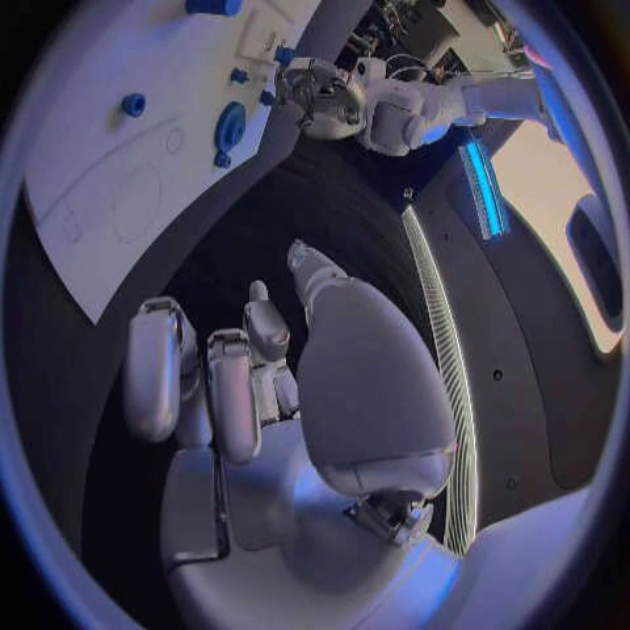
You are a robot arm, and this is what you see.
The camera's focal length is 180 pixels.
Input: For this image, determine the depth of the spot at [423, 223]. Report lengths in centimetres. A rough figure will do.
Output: 205
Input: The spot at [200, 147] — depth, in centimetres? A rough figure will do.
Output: 16
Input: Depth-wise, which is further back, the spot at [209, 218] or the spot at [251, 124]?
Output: spot at [209, 218]
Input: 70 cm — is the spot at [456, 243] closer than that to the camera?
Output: No.
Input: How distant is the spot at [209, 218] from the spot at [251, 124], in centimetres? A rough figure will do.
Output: 16
